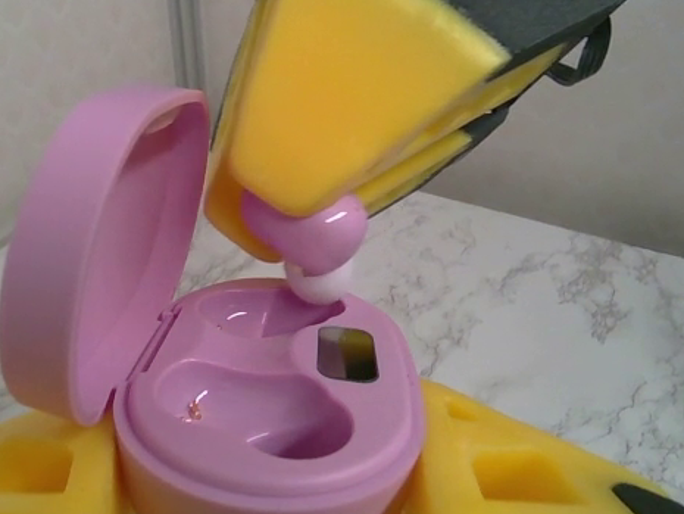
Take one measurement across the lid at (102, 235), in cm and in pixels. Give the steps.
True size ≈ 4.5 cm
Endpoints: (50, 411), (147, 86)
Size in the image = √((147 − 50)² + (411 − 86)²) = 339 px
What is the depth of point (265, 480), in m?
0.07
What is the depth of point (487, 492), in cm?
7.8
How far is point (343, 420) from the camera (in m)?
0.08
